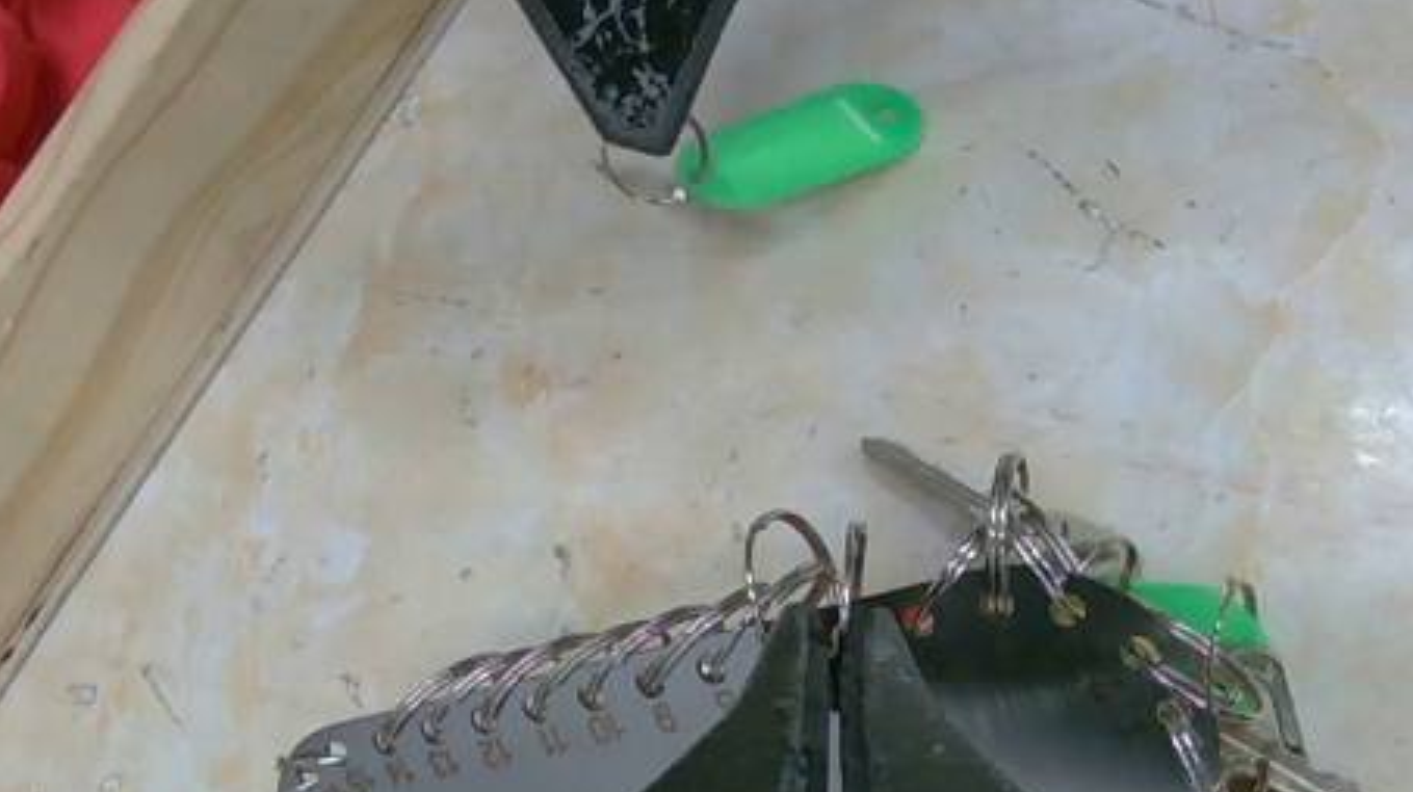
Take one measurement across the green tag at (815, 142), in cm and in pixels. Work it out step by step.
Physical span ≈ 6.1 cm
Edges: (623, 194), (922, 114)
Span in the image = √((922 − 623)² + (194 − 114)²) = 310 px
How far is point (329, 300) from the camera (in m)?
0.282
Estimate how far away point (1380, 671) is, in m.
0.172
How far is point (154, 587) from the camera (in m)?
0.277
